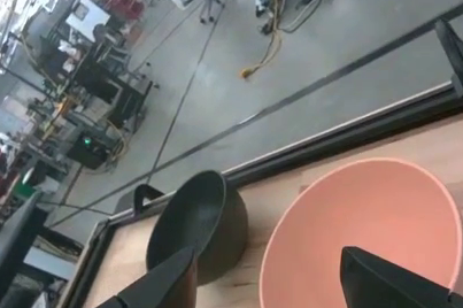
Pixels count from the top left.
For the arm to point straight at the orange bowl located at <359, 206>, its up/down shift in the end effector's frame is 2.3 in down.
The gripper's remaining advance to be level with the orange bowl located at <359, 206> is 7.3 in.
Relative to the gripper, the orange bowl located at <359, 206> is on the right.
